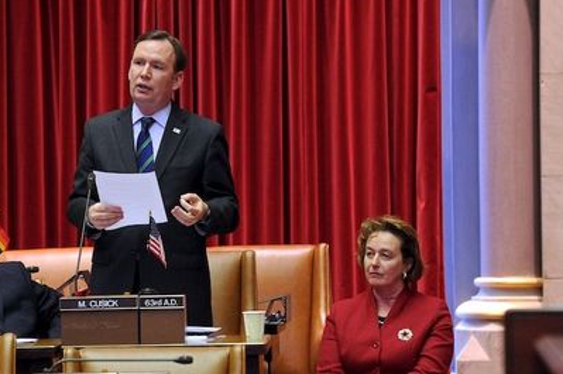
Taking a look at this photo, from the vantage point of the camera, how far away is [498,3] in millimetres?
12083

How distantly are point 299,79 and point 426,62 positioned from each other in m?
0.66

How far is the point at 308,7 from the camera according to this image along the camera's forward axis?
13495mm

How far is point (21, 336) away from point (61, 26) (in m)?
3.80

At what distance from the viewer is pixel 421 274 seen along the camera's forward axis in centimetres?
1038

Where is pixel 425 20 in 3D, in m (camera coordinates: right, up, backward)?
(0.68, 0.79, -13.23)

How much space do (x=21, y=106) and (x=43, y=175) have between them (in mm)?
364

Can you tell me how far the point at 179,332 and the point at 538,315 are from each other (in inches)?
280

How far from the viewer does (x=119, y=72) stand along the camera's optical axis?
1383 centimetres

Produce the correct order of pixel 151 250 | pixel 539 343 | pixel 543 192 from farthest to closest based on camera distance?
1. pixel 543 192
2. pixel 151 250
3. pixel 539 343

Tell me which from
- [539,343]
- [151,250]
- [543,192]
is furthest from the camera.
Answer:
[543,192]

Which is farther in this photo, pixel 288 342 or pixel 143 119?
pixel 288 342

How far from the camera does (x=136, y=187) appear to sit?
348 inches

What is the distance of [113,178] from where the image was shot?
8.81m

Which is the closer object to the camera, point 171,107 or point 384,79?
point 171,107

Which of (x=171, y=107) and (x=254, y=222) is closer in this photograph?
(x=171, y=107)

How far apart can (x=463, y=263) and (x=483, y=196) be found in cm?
74

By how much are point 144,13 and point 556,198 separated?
2829mm

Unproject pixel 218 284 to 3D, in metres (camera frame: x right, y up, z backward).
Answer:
(-0.25, -0.39, -11.06)

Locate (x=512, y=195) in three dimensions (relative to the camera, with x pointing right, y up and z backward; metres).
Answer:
(0.99, -0.04, -12.04)

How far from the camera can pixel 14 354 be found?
26.9ft

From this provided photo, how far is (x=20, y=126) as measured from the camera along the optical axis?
13867mm

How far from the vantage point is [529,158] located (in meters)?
12.0
